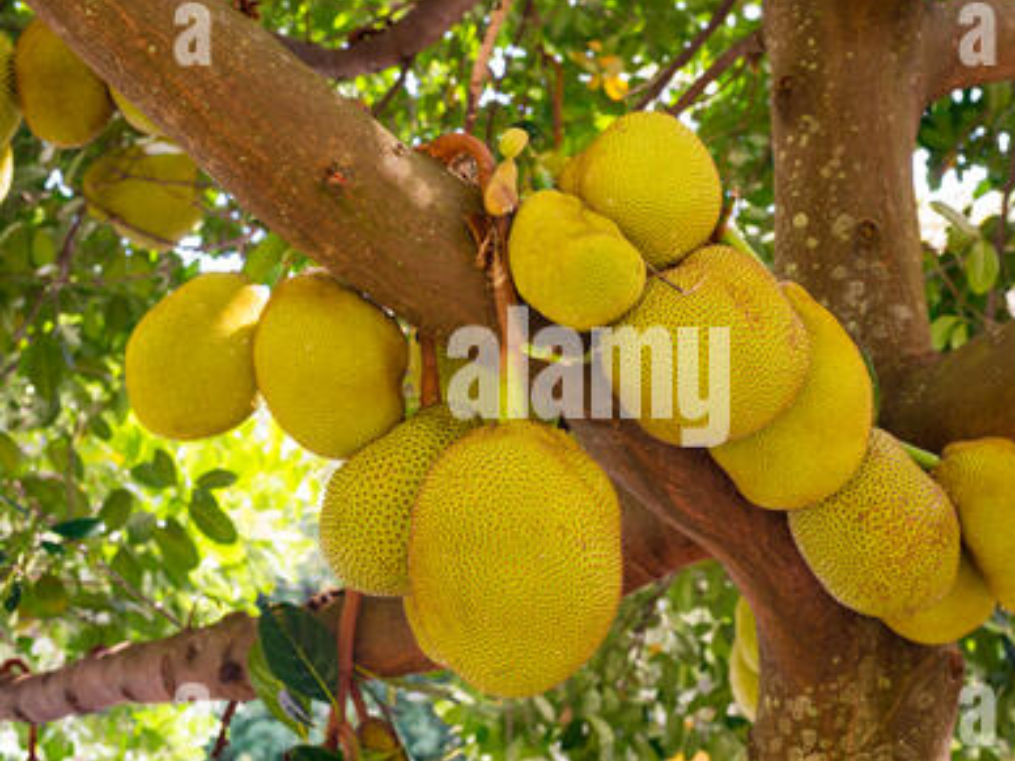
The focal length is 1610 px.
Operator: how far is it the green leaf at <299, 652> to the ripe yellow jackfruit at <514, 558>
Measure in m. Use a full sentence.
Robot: The direct distance between the green leaf at <299, 652> and the ripe yellow jackfruit at <514, 558> works out to 0.63 m.
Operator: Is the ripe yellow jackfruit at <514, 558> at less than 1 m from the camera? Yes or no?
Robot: No
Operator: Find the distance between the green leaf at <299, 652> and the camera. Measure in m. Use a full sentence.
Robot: The z-distance from the camera to the green leaf at <299, 652> is 2.29 m.
